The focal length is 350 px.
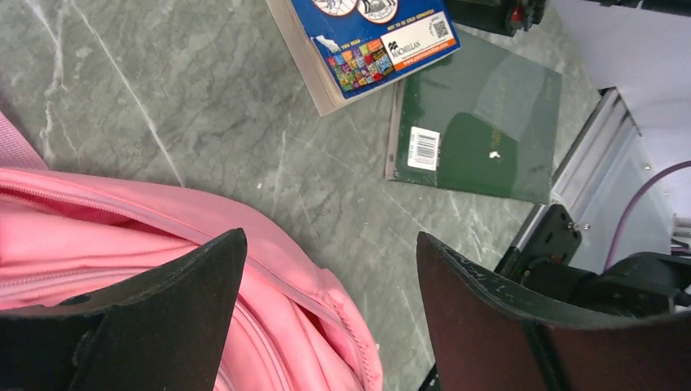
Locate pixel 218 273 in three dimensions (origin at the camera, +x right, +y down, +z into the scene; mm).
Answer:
(-42, 25, 118)

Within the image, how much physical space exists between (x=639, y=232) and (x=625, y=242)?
0.125ft

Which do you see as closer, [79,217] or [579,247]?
[79,217]

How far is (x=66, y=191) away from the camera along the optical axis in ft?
0.619

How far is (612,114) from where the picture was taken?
1.531 feet

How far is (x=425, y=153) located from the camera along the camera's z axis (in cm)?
31.6

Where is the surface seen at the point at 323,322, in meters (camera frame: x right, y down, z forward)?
(-0.014, 0.081, 0.226)

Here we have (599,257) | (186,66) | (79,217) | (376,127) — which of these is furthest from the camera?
(599,257)

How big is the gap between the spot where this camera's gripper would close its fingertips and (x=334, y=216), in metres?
0.147

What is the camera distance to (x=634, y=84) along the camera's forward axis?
44.7 centimetres

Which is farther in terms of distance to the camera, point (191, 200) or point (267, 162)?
point (267, 162)

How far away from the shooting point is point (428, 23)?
0.877 ft

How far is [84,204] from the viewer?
0.188 metres

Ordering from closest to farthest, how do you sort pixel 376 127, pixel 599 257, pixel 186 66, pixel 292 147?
pixel 186 66 < pixel 292 147 < pixel 376 127 < pixel 599 257

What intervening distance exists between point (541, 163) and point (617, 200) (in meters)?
0.185

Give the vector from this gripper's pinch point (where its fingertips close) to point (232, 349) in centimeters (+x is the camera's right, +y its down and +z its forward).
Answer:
(-5.6, 6.6, 4.3)

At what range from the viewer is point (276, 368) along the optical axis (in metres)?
0.203

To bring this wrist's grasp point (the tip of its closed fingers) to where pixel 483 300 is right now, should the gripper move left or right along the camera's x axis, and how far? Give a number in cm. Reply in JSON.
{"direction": "right", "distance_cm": 3.7}

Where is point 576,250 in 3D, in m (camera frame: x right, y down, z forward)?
(0.291, 0.066, 0.437)

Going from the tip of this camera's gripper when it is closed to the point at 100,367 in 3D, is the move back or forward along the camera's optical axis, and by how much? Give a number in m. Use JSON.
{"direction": "back", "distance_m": 0.087}

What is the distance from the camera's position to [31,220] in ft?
0.602

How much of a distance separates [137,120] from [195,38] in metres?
0.070

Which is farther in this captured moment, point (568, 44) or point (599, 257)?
point (599, 257)

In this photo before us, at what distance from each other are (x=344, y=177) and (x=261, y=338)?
0.476 ft

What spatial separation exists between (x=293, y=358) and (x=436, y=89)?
0.248m

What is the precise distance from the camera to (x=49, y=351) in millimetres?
52

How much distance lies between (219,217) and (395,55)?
169 mm
